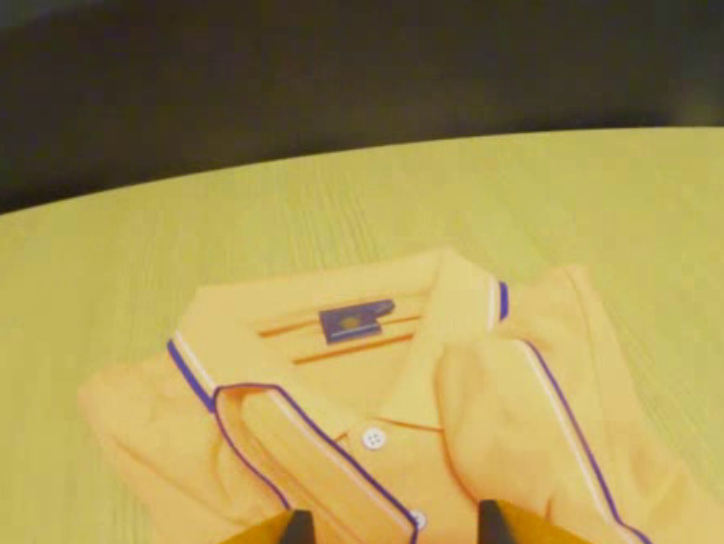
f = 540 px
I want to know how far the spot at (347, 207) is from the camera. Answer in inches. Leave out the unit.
15.3
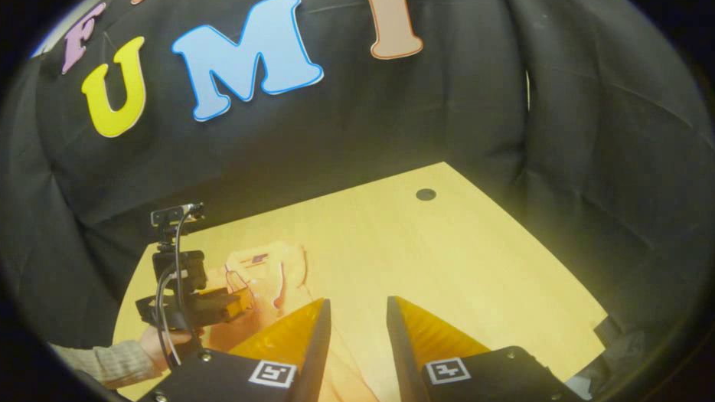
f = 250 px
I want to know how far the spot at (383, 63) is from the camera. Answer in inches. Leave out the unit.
24.5
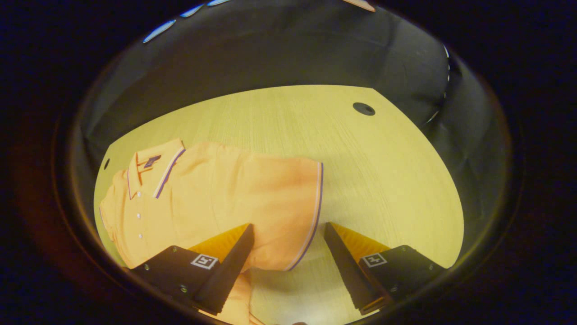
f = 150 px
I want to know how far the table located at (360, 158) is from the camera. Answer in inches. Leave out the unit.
7.6
